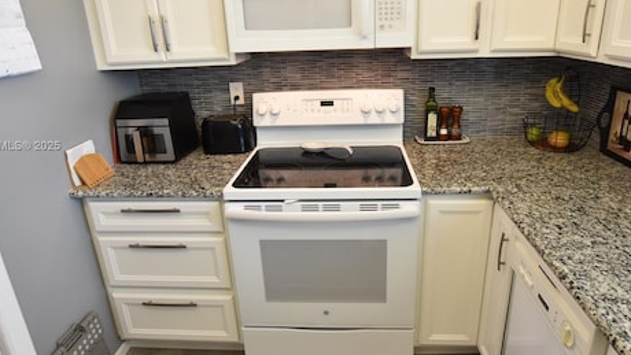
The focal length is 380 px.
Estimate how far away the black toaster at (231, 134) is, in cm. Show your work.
Edges: (200, 134), (255, 134)
Real span ~ 27.5 cm
Span in pixels = 255 - 200 = 55 px
Distance from the camera = focal length * real span / span in pixels = 380 * 27.5 / 55 = 190.0 cm
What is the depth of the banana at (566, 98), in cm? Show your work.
Edges: (557, 83), (576, 113)
Real span ~ 17.1 cm
Span in pixels = sqrt((576 - 557)**2 + (113 - 83)**2) = 36 px
Distance from the camera = focal length * real span / span in pixels = 380 * 17.1 / 36 = 180.5 cm
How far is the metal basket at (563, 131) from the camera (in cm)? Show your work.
Edges: (522, 121), (592, 134)
Real span ~ 36.5 cm
Span in pixels = sqrt((592 - 522)**2 + (134 - 121)**2) = 71 px
Distance from the camera = focal length * real span / span in pixels = 380 * 36.5 / 71 = 195.4 cm
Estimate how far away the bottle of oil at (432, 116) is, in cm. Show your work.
Edges: (431, 86), (431, 141)
Real span ~ 28.2 cm
Span in pixels = 141 - 86 = 55 px
Distance from the camera = focal length * real span / span in pixels = 380 * 28.2 / 55 = 194.8 cm
